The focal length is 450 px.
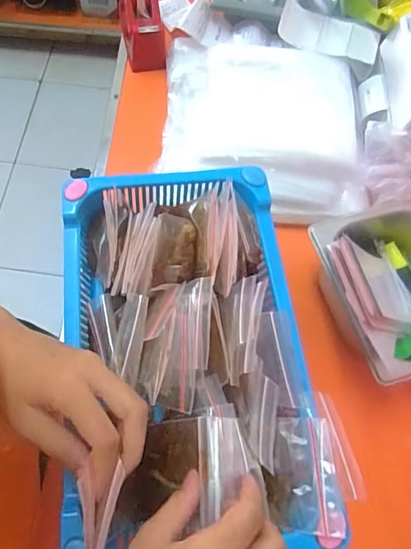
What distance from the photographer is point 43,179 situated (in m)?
1.675

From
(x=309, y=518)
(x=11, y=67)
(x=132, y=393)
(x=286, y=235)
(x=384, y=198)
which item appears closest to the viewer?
(x=132, y=393)

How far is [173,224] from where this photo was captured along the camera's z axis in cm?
40.8

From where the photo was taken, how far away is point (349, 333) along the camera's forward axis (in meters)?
0.643

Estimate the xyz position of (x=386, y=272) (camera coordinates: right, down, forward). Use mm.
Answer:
(224, -11, 603)

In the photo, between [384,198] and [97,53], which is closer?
[384,198]

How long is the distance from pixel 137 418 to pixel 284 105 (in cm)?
54.7

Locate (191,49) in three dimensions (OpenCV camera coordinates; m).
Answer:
(-0.023, -0.378, 0.690)

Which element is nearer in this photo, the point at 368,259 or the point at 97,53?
the point at 368,259

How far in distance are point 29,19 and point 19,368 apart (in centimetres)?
179.2

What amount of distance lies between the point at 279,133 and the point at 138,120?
0.296 metres

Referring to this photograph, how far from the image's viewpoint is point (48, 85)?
1.746 meters

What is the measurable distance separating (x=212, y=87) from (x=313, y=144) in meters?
0.181

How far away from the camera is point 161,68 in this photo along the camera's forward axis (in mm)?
705

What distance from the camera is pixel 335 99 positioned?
680 mm

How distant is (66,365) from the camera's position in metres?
0.300

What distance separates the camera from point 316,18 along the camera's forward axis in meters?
0.677

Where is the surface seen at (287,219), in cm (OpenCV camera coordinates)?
(11.0, -8.3, 62.9)

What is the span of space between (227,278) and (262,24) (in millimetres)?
505

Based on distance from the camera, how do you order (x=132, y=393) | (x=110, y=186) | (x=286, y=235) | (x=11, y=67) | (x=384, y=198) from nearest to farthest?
(x=132, y=393) → (x=110, y=186) → (x=384, y=198) → (x=286, y=235) → (x=11, y=67)

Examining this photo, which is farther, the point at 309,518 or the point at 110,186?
the point at 110,186

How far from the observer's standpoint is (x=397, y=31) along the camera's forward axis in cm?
60.9

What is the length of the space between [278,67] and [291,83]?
0.110 ft
